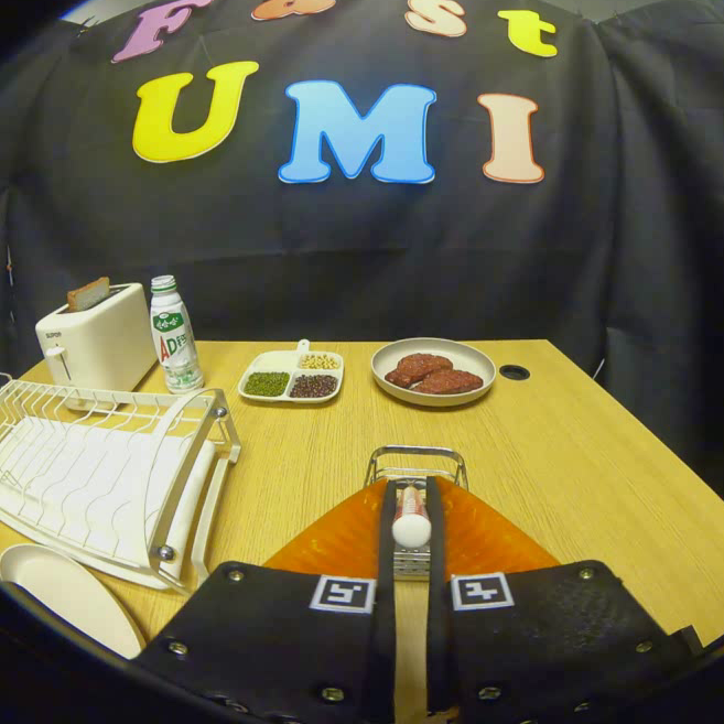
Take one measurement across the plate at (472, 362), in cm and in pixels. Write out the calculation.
Real size ~ 19.7 cm
Edges: (373, 371), (495, 371)
Size in the image = 495 - 373 = 122 px
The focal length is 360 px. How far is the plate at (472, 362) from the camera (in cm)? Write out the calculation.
Distance = focal length * real size / size in the image = 360 * 19.7 / 122 = 58.1 cm
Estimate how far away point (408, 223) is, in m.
0.769
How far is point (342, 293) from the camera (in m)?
0.795
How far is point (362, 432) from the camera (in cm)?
43.5
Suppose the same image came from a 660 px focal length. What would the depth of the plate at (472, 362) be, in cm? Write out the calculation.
Distance = focal length * real size / size in the image = 660 * 19.7 / 122 = 106.6 cm
